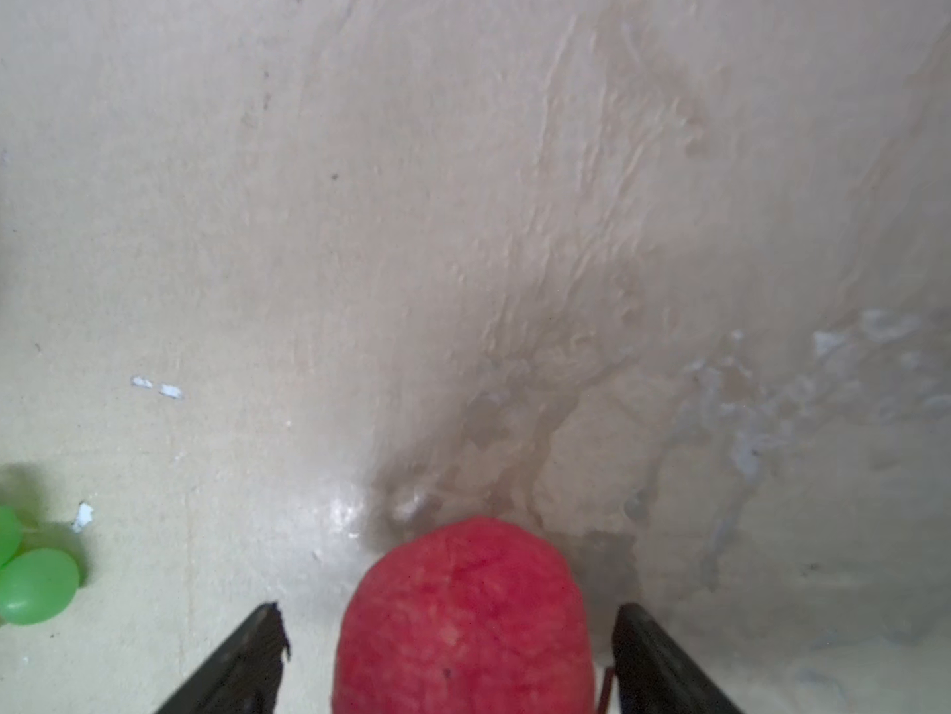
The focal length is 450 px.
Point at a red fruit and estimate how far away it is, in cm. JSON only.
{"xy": [462, 680], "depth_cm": 7.5}
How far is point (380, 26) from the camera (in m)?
0.102
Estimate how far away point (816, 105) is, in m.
0.090
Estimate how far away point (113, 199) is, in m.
0.119
